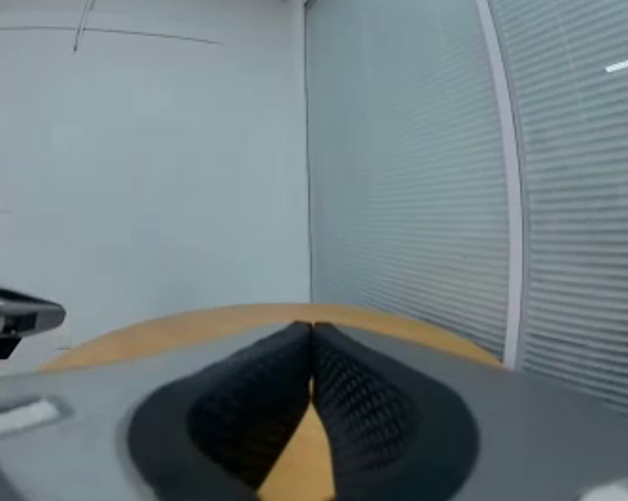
* **the surface at x=339, y=50 distance to camera:** 118.8 cm.
* **proximity winner the surface at x=275, y=310 vs the surface at x=212, y=220:** The surface at x=275, y=310.
* **depth to the surface at x=139, y=50:** 129.5 cm.
* **the surface at x=369, y=163 distance from lens:** 110.4 cm.
